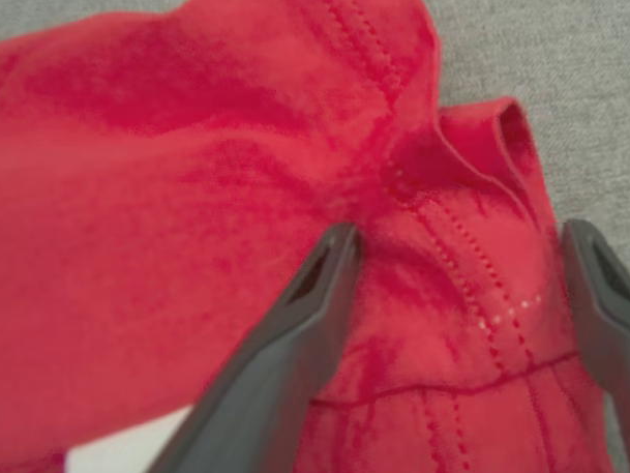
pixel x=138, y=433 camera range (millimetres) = 101
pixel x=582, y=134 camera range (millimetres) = 101
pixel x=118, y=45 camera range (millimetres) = 122
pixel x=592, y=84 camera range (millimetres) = 105
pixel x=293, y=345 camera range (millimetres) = 80
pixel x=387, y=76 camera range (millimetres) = 110
